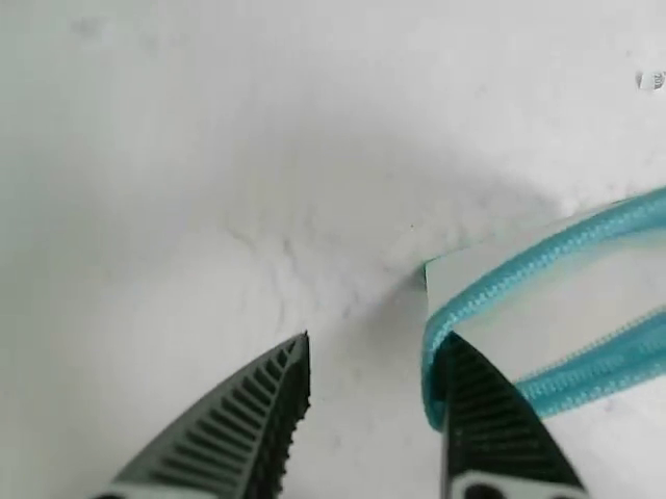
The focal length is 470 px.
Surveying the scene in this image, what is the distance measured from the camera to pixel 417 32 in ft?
0.933

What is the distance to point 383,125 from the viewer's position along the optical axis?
0.937ft

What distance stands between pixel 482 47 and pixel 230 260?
7.84 inches

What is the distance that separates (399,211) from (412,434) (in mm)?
135

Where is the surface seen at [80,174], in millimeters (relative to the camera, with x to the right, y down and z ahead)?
(-159, -49, 298)

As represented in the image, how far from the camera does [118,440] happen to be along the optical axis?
29.7 cm

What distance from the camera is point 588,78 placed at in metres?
0.278

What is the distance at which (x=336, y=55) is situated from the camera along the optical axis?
11.33 inches

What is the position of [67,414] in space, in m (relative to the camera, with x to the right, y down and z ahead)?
(-0.168, 0.103, 0.299)

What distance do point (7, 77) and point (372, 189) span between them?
245mm

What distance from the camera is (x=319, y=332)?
0.289 meters

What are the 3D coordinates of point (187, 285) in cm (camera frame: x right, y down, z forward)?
(-9.0, 2.1, 29.3)

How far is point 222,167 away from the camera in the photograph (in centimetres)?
29.2

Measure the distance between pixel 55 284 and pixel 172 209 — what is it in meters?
0.089

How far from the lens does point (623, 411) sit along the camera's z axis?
0.279 metres

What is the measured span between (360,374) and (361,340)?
2.1 centimetres

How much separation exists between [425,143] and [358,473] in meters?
0.204

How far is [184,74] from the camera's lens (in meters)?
0.294
